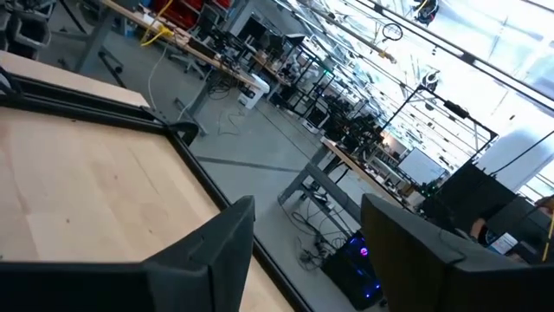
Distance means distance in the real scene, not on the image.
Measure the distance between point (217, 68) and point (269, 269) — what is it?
7.774 feet

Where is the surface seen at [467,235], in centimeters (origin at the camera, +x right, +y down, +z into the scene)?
(167.7, 69.0, 244.9)

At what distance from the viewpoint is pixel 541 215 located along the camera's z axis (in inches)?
89.26

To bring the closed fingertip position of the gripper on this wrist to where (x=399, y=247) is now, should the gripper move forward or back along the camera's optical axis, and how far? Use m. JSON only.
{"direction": "back", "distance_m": 0.033}

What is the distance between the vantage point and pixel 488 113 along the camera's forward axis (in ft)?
12.347

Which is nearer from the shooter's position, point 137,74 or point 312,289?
point 312,289

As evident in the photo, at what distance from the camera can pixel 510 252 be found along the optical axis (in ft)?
7.338

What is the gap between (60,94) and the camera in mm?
488

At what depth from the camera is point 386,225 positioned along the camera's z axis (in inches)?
3.29

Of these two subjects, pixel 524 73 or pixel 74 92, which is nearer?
pixel 74 92

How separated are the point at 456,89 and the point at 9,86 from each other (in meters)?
4.710

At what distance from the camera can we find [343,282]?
7.920ft

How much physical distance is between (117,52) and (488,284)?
12.325 ft

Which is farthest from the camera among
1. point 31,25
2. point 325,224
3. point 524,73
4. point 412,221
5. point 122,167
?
point 524,73

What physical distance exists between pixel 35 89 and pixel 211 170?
6.800 feet

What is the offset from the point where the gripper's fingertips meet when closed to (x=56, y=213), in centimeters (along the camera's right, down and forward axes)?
(-27.5, 4.8, 21.9)

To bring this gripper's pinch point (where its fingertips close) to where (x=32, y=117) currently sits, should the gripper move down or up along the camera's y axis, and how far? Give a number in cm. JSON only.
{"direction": "up", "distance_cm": 8.0}

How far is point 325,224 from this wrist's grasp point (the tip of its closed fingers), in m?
2.927

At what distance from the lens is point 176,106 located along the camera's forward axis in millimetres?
2965

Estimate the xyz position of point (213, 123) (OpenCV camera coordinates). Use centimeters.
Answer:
(-79.8, -41.8, 343.0)

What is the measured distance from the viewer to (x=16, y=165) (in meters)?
0.345

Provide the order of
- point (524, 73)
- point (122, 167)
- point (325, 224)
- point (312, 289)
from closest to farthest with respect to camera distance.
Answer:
point (122, 167) < point (312, 289) < point (325, 224) < point (524, 73)

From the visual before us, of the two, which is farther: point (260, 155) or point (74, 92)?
point (260, 155)

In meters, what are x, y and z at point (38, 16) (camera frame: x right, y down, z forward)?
(-1.356, -0.794, 1.560)

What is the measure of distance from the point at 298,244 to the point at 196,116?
182.1 centimetres

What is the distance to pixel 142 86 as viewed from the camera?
111.09 inches

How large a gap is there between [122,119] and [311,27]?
17.062ft
